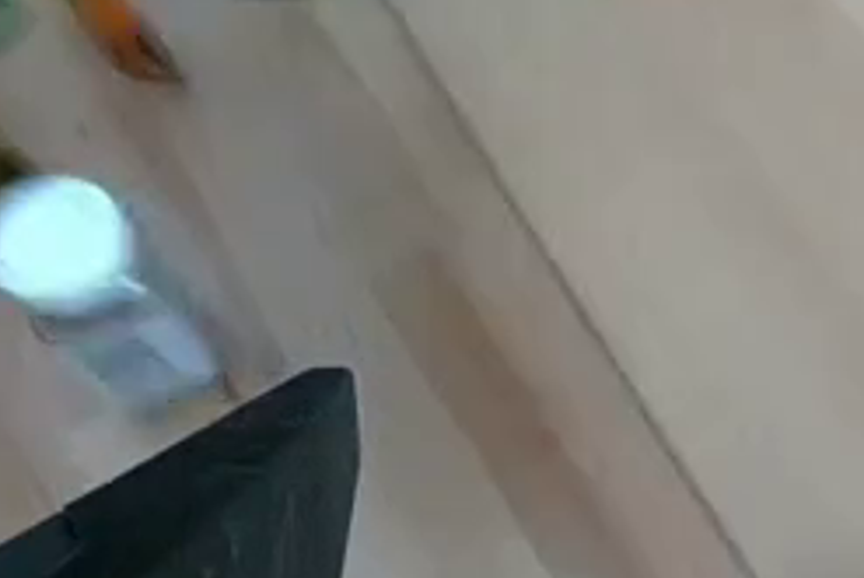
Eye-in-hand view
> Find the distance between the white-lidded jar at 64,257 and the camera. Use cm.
36.2 cm
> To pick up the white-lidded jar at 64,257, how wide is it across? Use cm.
4.3 cm
